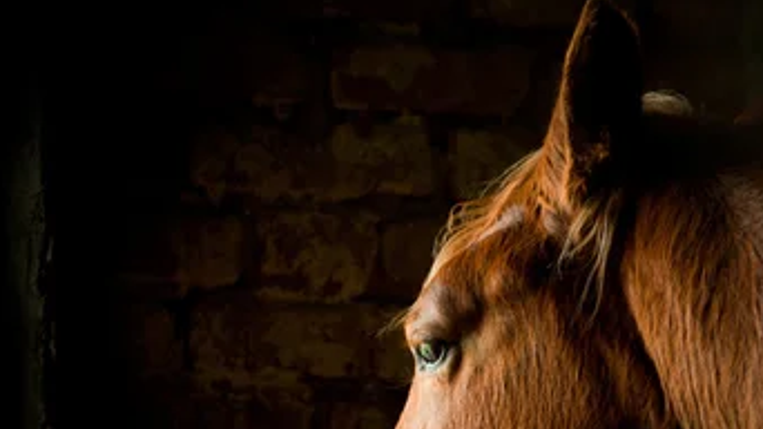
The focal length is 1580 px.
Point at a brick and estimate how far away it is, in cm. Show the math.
Position in the image: (313, 164)
Edges: (190, 170), (433, 161)
Span in the image = sqrt((433 - 190)**2 + (170 - 161)**2) = 243 px
Physical span ~ 22.0 cm
Distance = focal length * physical span / span in the image = 1580 * 22.0 / 243 = 143.0 cm
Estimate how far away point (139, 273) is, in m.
1.42
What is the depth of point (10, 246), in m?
1.29
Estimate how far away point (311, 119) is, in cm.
143.4
